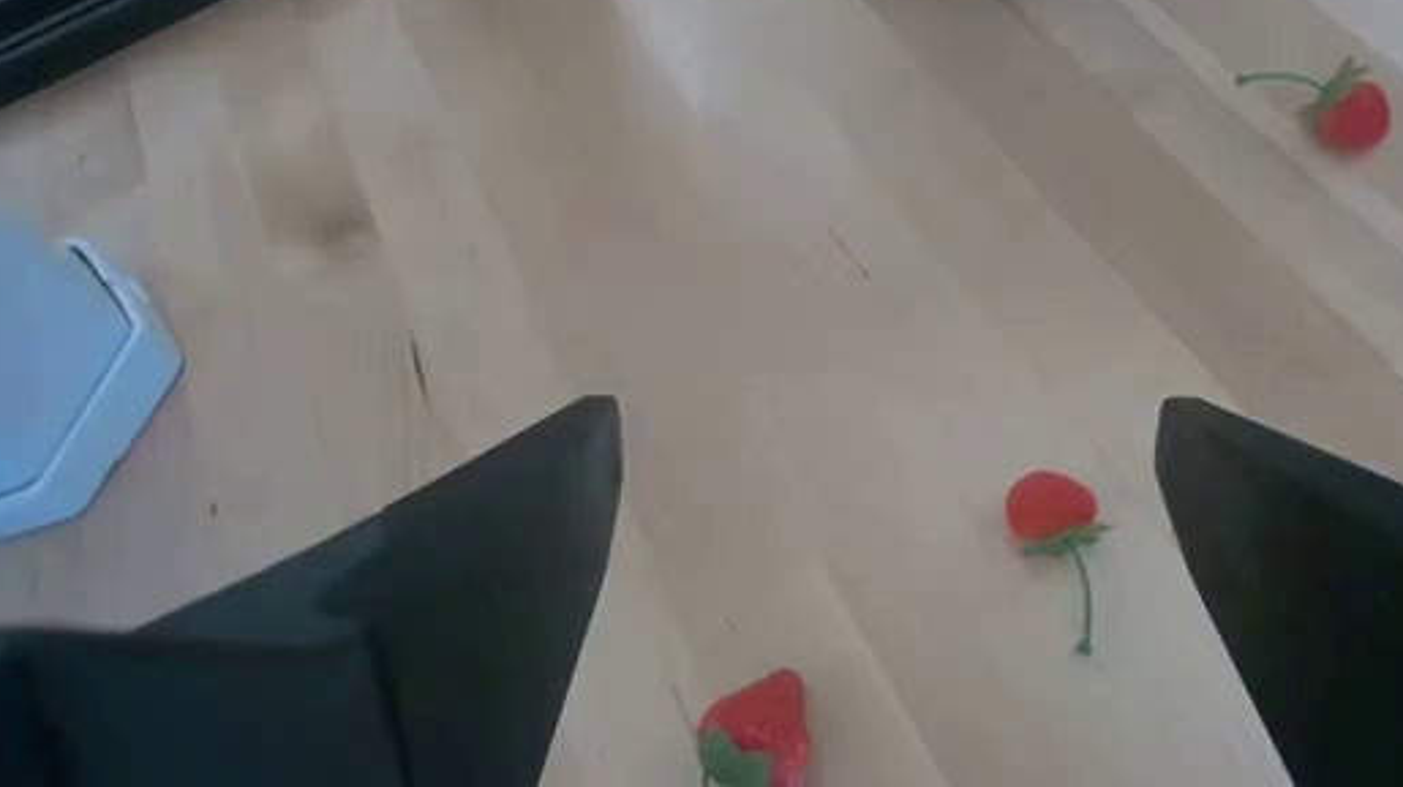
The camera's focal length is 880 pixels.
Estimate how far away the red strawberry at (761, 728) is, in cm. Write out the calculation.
Real size ≈ 3.0 cm
Edges: (698, 728), (805, 728)
Size in pixels = 805 - 698 = 107 px
Depth = focal length · real size / size in pixels = 880 · 3.0 / 107 = 24.7 cm
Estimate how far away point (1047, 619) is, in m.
0.265
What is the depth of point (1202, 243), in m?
0.314
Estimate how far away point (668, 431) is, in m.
0.315
